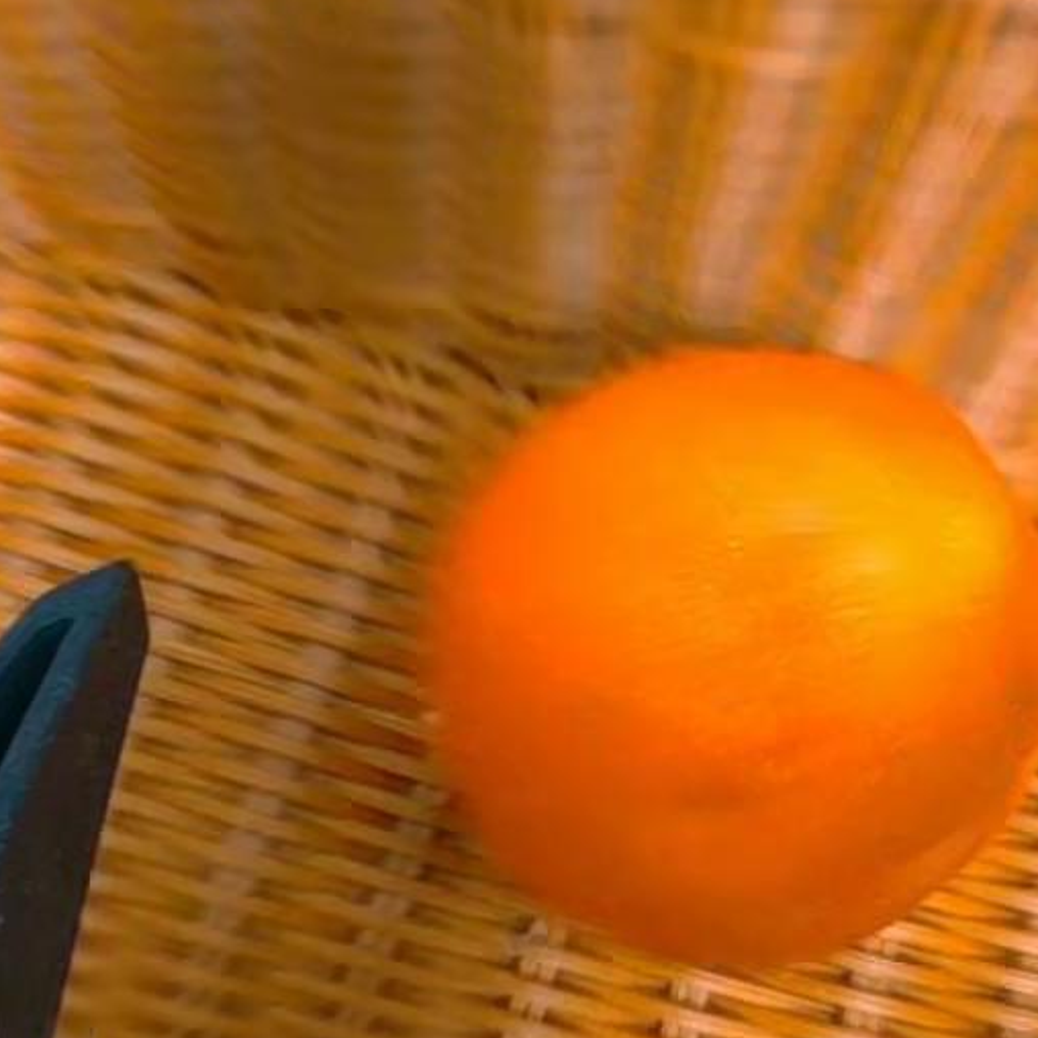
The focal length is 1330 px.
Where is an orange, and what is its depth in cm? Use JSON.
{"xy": [746, 654], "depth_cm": 12.9}
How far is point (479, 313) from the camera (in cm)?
20.2
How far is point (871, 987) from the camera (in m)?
0.196
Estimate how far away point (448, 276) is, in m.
0.197
